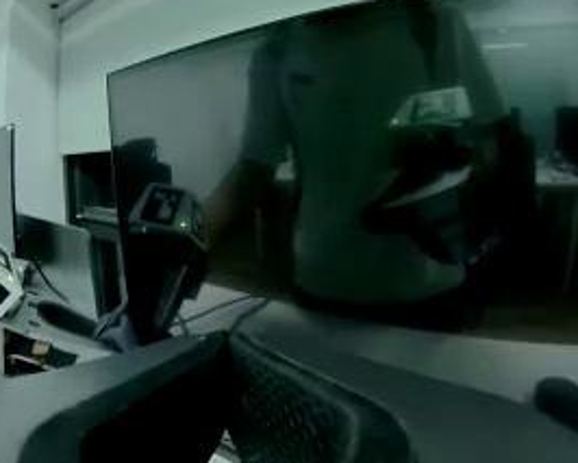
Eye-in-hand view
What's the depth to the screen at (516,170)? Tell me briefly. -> Around 146 mm.
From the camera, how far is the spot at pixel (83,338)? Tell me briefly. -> The spot at pixel (83,338) sits about 268 mm away.
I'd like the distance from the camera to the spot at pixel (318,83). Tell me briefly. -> That's 173 mm.
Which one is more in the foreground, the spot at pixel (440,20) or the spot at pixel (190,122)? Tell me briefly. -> The spot at pixel (440,20), I think.
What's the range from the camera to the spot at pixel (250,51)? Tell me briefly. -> Maybe 183 mm.
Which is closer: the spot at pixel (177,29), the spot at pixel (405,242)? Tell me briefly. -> The nearer one is the spot at pixel (405,242).
